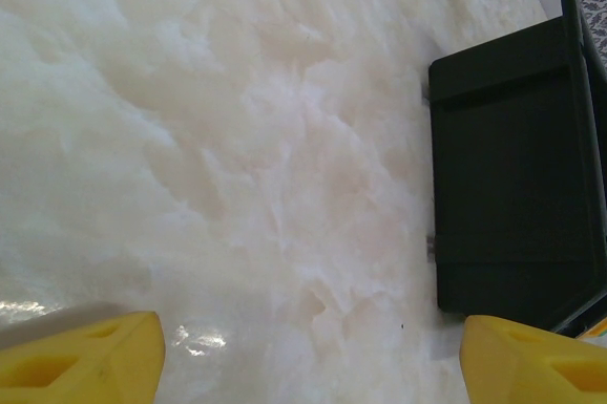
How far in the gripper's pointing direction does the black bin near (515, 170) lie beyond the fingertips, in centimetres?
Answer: ~11.4 centimetres.
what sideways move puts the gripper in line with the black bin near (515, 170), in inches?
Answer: Right: 3.9 inches.
